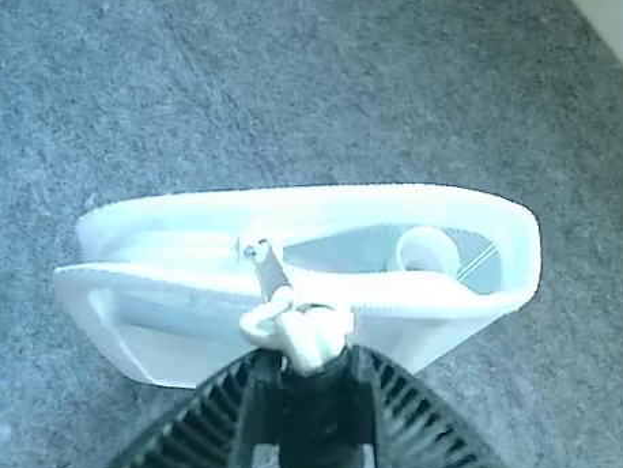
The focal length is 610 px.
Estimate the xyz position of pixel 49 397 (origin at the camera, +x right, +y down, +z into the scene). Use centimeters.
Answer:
(-13.4, 8.5, 32.6)

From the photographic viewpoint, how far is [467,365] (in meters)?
0.375

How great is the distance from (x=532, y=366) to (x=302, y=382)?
0.310m

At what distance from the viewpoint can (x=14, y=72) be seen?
1.271 feet

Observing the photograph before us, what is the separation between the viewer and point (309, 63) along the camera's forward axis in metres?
0.435

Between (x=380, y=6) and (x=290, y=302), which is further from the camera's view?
(x=380, y=6)

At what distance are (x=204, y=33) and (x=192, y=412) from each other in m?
0.366

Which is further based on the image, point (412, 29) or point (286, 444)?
point (412, 29)

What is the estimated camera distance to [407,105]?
0.440m

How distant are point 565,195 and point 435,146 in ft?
0.341

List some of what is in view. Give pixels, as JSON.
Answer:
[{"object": "white cord", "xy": [298, 327]}, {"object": "pouch", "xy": [312, 227]}]

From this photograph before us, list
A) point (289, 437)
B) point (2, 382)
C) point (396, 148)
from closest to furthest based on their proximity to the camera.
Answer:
1. point (289, 437)
2. point (2, 382)
3. point (396, 148)

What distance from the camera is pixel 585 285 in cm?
41.6

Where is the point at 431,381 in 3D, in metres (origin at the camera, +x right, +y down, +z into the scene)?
(0.073, 0.089, 0.365)

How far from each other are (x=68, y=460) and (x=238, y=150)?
0.659 ft

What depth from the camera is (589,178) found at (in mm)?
450

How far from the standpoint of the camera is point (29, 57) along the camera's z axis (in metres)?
0.393

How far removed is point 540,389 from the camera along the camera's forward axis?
1.247 feet
